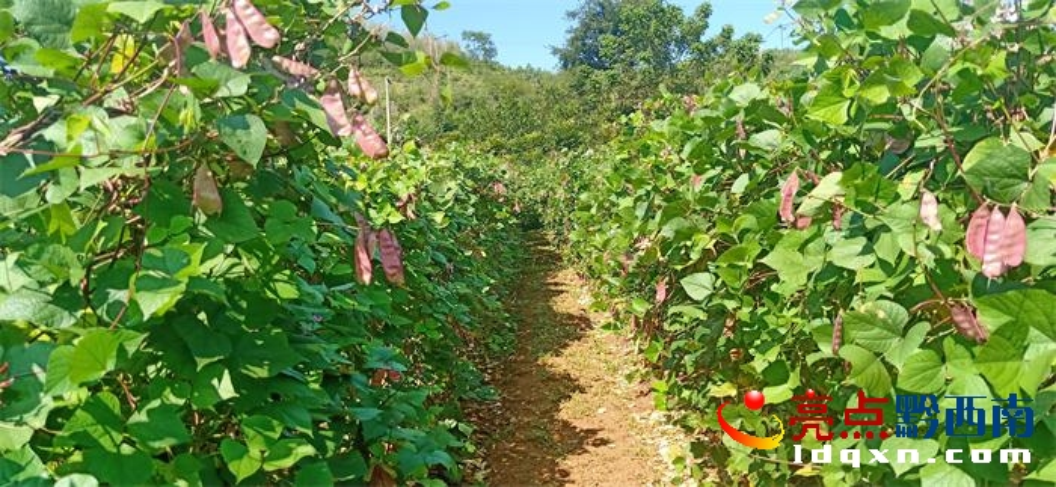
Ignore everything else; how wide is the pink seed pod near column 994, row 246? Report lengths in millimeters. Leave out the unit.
22
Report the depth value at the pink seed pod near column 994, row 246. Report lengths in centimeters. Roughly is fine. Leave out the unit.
123
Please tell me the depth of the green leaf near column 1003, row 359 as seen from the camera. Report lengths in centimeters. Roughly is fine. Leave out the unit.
123
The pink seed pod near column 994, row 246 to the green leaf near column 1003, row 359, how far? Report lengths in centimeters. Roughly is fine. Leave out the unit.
14
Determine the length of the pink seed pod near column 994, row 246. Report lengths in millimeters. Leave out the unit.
85
